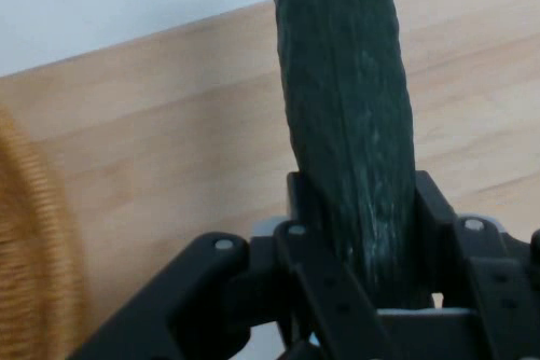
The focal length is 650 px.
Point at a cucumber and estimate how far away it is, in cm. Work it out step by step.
Position in the image: (348, 113)
Edge pixels: (285, 99), (405, 84)
Span in pixels = sqrt((405 - 285)^2 + (99 - 84)^2) = 121 px
True span ≈ 3.3 cm
Distance = focal length * true span / span in pixels = 650 * 3.3 / 121 = 17.7 cm
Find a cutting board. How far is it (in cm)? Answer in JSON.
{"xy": [162, 129], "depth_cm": 34.7}
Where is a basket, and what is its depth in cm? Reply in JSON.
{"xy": [11, 323], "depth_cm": 30.8}
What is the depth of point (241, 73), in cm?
35.4
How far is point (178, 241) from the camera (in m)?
0.321
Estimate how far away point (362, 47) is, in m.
0.177
